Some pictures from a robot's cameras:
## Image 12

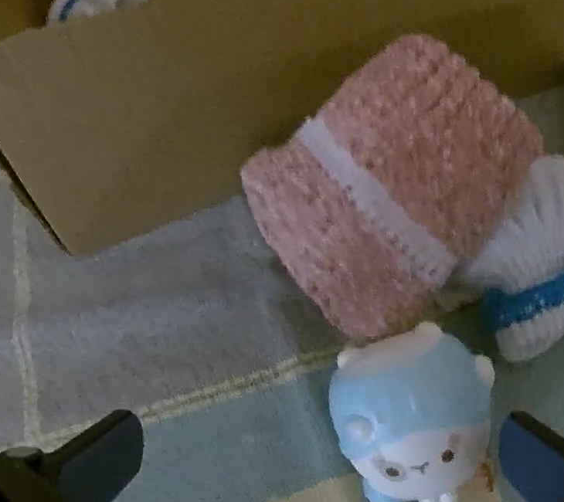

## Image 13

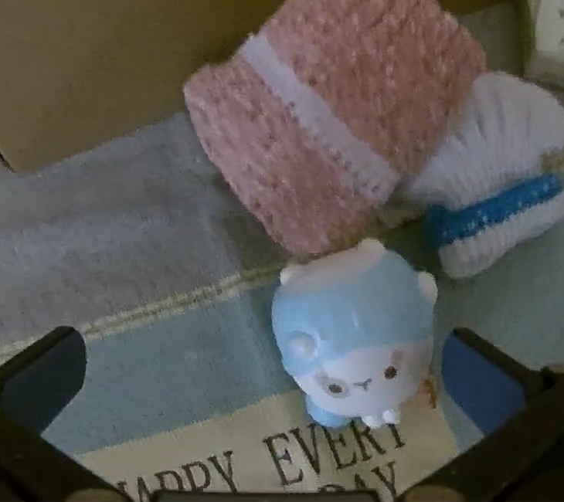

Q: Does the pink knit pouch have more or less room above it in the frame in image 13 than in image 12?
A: less
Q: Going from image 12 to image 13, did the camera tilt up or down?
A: down
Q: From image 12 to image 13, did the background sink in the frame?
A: no
